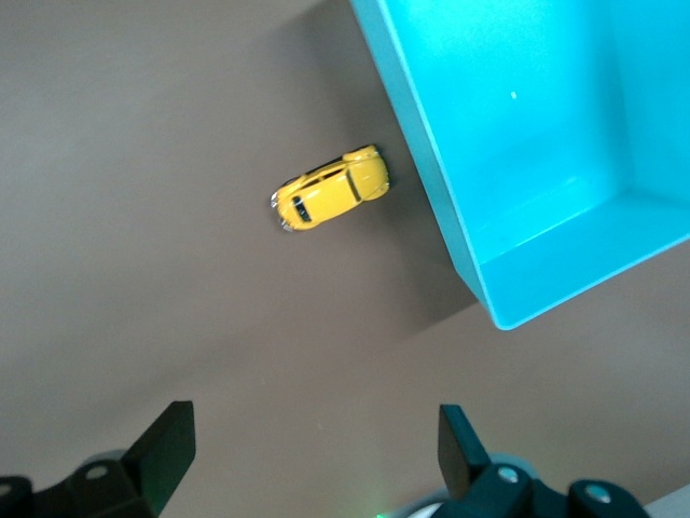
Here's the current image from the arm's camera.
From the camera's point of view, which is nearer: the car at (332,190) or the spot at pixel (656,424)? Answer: the car at (332,190)
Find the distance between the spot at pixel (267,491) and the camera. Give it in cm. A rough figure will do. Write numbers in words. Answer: fifty-three centimetres
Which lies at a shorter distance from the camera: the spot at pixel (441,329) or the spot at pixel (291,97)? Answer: the spot at pixel (291,97)
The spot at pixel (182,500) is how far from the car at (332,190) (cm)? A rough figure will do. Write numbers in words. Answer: forty-three centimetres
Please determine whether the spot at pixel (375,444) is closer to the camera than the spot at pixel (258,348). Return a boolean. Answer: false
